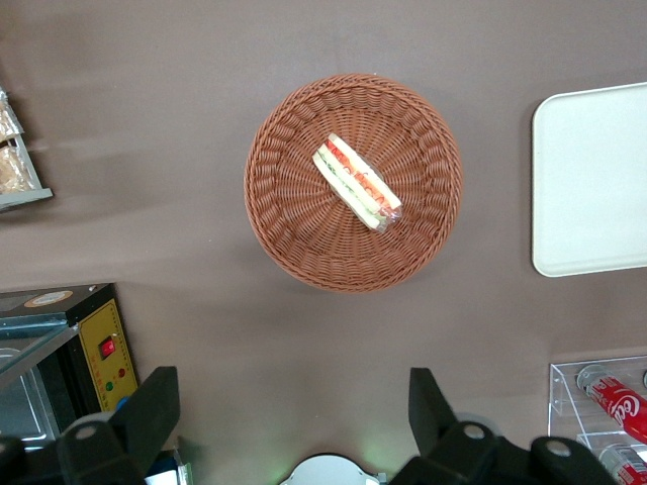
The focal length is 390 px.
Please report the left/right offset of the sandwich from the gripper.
right 0.051 metres
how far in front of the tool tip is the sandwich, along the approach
0.338 metres
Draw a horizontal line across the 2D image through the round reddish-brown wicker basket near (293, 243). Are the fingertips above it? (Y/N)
N
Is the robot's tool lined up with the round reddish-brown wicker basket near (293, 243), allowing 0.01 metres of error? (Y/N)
N
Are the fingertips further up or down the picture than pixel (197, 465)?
up
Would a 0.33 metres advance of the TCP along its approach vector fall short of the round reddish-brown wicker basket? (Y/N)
Y
